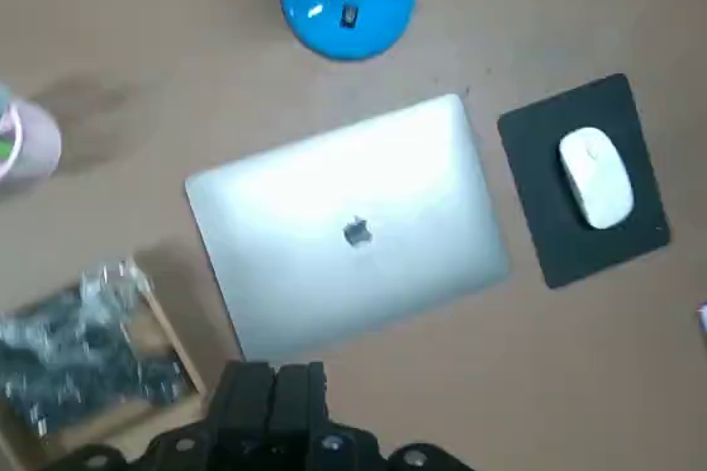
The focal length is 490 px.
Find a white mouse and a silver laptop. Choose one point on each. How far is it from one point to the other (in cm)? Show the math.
White mouse: at (589, 157), depth: about 52.5 cm
Silver laptop: at (345, 231), depth: about 51.9 cm
Offset in the image plane: about 27.7 cm
Depth offset = 52.5 - 51.9 = 0.6 cm
Total distance = sqrt(offset in the image plane^2 + depth offset^2) = sqrt(27.7^2 + 0.6^2) = 27.7 cm
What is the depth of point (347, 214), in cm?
51.8
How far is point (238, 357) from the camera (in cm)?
52.2
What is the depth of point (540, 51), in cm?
53.6
